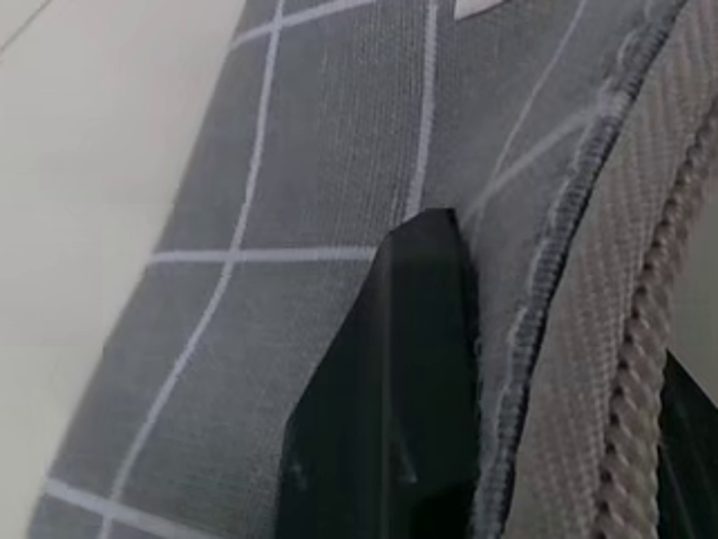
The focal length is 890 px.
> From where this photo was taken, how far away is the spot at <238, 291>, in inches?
5.0
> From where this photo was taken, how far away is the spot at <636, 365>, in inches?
2.5
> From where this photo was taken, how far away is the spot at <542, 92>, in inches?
3.2
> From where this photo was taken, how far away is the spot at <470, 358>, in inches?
2.7
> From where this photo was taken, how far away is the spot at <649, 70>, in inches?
2.7
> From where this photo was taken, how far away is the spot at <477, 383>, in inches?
2.6
